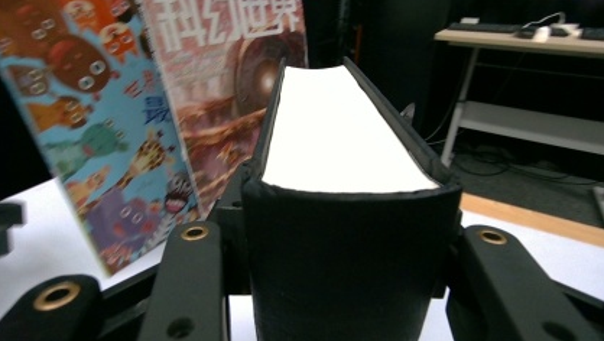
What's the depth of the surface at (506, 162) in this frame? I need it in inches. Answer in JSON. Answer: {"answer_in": 74.5}
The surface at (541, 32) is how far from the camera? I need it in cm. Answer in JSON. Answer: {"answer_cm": 117.5}
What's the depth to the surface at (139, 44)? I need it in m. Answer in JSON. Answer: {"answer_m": 0.285}
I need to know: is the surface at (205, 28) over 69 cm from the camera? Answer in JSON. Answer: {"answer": false}
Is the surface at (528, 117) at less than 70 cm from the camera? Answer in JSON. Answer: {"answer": false}
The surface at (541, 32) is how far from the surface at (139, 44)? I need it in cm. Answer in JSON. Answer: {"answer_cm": 142.9}
